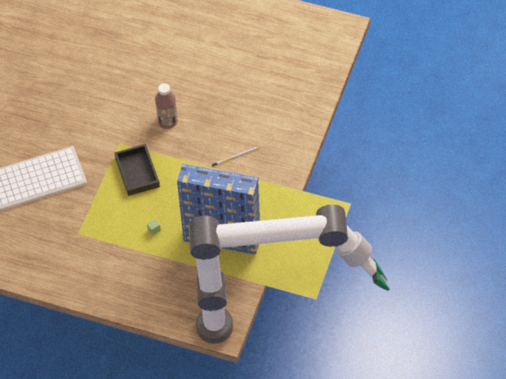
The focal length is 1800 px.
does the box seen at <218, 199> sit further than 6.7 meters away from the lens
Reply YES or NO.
NO

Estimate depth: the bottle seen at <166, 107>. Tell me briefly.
4.91 meters, roughly.

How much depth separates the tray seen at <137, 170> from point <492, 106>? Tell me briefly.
About 0.90 meters.

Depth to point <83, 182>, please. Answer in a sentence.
I'd estimate 4.88 meters.

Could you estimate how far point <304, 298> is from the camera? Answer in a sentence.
It's 5.43 meters away.

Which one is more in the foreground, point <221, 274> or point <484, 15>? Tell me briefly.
Closer: point <221, 274>

